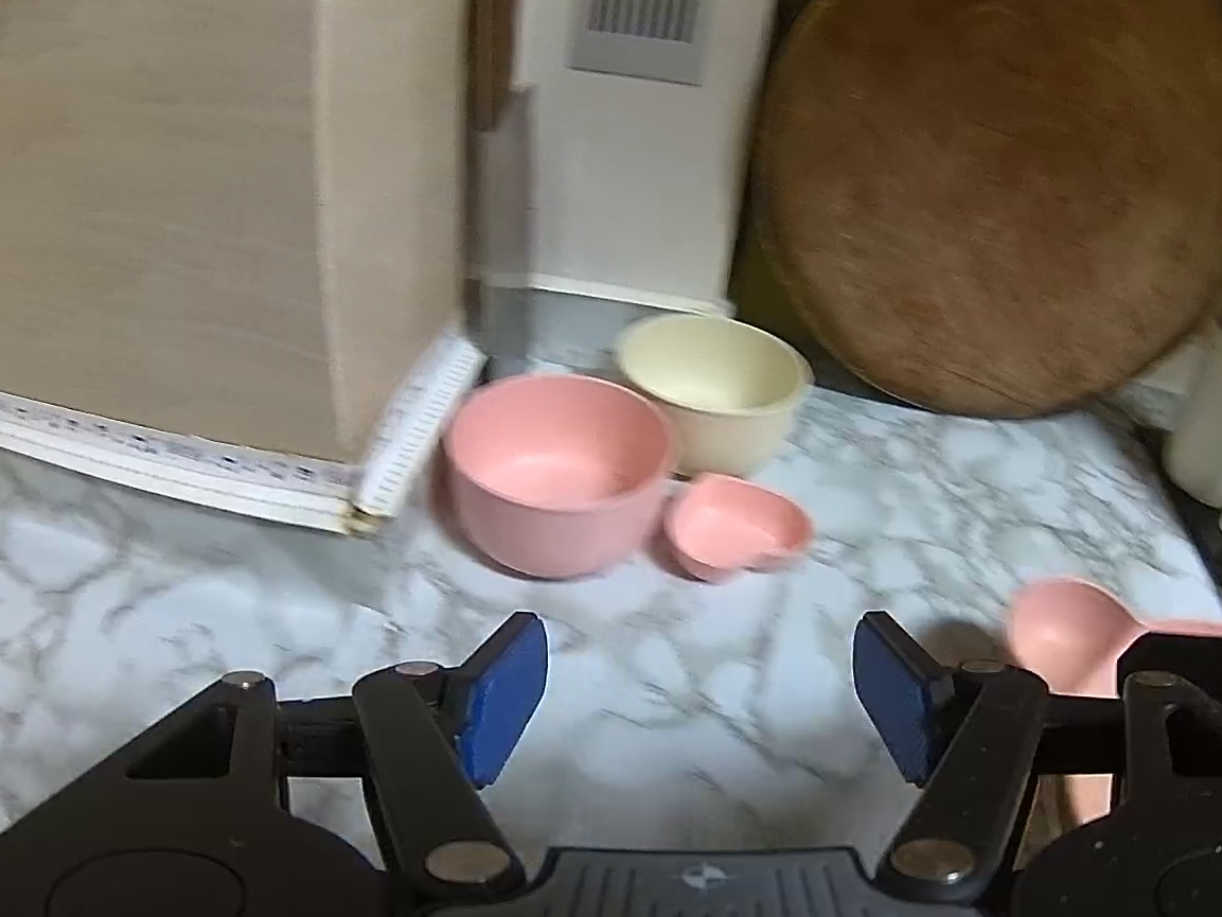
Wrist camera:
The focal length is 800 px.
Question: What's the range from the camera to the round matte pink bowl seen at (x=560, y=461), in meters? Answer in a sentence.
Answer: The distance from the camera to the round matte pink bowl seen at (x=560, y=461) is 0.439 meters.

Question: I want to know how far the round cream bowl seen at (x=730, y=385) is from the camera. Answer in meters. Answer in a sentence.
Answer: From the viewpoint of this photo, the round cream bowl seen at (x=730, y=385) is 0.517 meters away.

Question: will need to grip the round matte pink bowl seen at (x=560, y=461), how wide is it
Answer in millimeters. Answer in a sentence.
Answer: A gripper closing on the round matte pink bowl seen at (x=560, y=461) needs an opening of about 101 millimeters.

